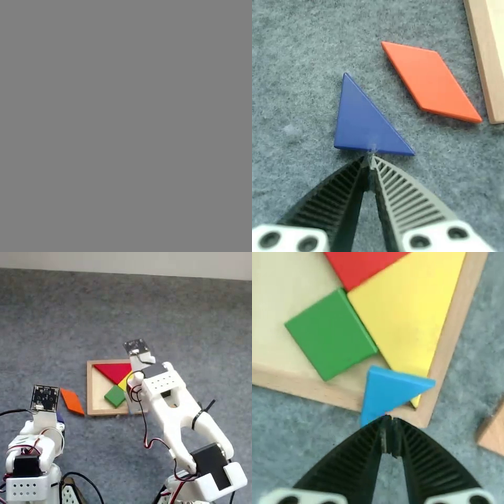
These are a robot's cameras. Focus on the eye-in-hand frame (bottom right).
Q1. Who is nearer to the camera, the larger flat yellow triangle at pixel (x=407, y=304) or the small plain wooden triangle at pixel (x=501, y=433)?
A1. the larger flat yellow triangle

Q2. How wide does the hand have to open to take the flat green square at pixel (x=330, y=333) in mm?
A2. 35 mm

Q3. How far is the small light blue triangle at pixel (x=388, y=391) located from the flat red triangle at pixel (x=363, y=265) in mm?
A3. 61 mm

